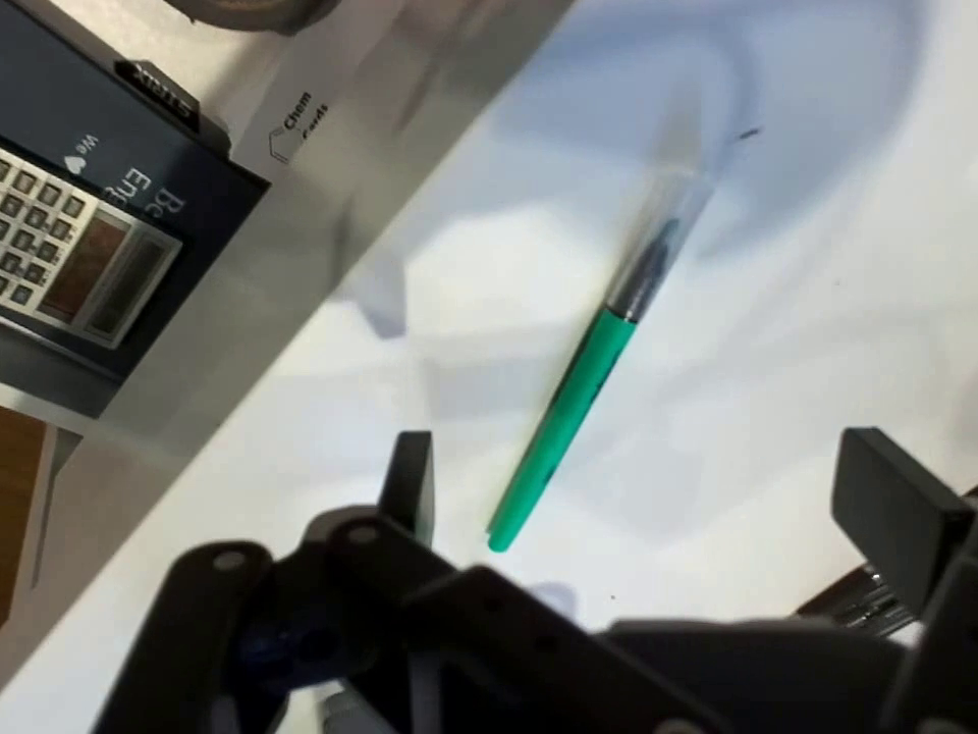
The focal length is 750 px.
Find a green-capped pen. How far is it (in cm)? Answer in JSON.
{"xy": [645, 271], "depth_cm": 20.9}
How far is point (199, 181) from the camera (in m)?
0.371
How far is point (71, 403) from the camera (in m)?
0.384
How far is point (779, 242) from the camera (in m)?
0.229
